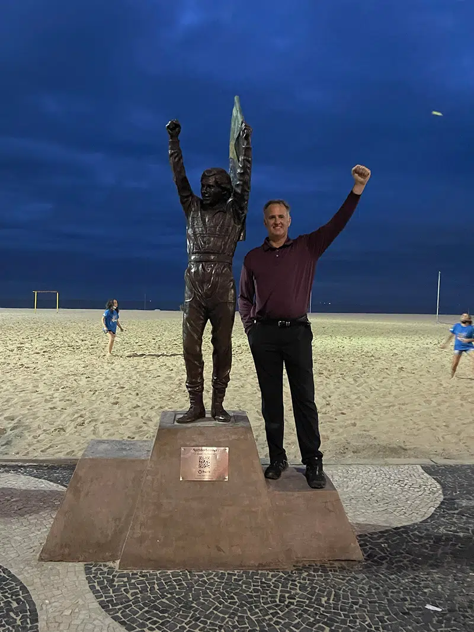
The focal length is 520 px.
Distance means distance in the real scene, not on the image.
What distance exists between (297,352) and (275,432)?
59 centimetres

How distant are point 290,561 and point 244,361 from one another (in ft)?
27.1

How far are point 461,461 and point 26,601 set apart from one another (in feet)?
13.7

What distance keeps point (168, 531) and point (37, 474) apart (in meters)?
2.02

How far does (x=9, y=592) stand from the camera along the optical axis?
280 cm

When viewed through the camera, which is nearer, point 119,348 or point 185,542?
point 185,542

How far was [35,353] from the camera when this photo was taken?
1227 centimetres

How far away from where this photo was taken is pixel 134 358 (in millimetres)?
11570

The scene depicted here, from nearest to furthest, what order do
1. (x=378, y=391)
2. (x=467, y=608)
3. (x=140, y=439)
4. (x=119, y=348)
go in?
(x=467, y=608)
(x=140, y=439)
(x=378, y=391)
(x=119, y=348)

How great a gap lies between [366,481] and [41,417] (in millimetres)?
4249

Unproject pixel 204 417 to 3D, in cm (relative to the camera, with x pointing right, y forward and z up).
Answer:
(-22, 353, -69)

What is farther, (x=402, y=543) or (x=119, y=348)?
(x=119, y=348)

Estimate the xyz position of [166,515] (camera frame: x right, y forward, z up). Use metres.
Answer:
(-0.43, 3.15, -1.21)

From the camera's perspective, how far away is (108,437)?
602cm

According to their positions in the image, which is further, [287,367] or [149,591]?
[287,367]

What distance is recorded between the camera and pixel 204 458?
3.21m

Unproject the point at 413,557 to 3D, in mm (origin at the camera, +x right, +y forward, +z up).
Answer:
(1101, 3238, -1510)

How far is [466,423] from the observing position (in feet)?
22.2

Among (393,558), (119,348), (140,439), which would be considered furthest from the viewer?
(119,348)

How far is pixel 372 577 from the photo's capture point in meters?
3.00

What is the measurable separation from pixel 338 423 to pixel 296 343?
12.4 feet

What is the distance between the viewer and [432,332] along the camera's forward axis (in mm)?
21625

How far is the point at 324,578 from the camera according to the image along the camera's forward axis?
9.73ft
